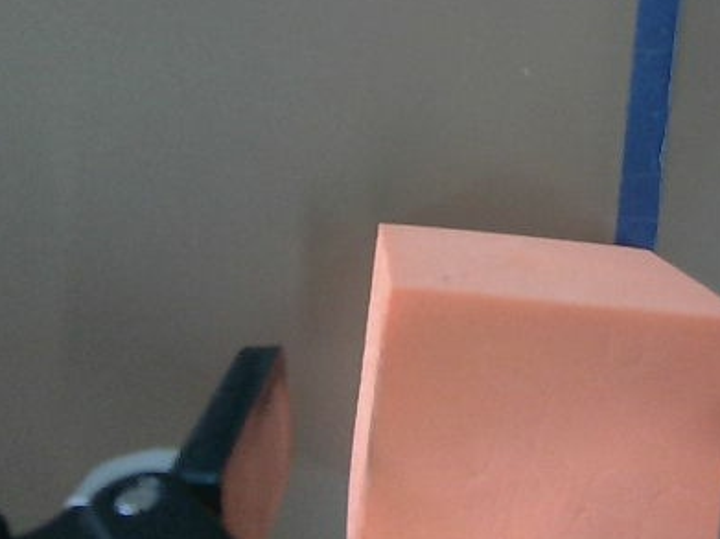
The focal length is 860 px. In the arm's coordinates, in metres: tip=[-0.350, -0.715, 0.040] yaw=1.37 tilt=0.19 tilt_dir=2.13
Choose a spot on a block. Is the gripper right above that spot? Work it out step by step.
Block: at (542, 431)
Spot straight below the gripper: (543, 369)
Gap right in the image ~ -0.005 m
Gap up in the image ~ -0.003 m
Image right, in the arm's axes = (cos(yaw), sin(yaw)) = (cos(1.37), sin(1.37)) = (0.199, 0.980)
Image up, in the arm's axes = (-sin(yaw), cos(yaw)) = (-0.980, 0.199)
Move = gap right * image right + gap up * image up = -0.005 * (0.199, 0.980) + (-0.003) * (-0.980, 0.199) = (0.002, -0.005) m
Goal = tip + move = (-0.350, -0.715) + (0.002, -0.005) = (-0.348, -0.720) m
Length of the move = sqrt(0.002**2 + (-0.005)**2) = 0.005 m
Lined up (within 0.02 m)? 0.005 < 0.02, so yes
